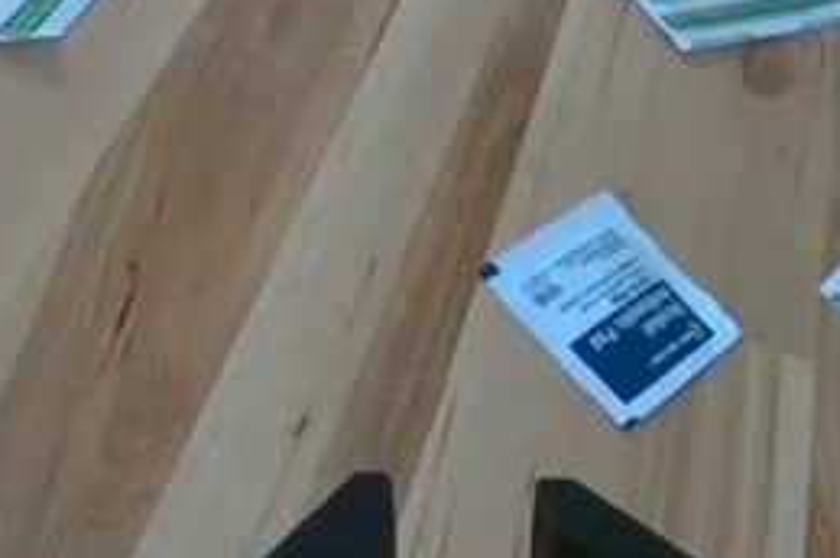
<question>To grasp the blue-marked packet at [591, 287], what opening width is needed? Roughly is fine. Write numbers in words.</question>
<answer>Five centimetres</answer>
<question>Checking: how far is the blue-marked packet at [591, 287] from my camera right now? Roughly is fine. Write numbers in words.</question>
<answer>Twenty-five centimetres</answer>
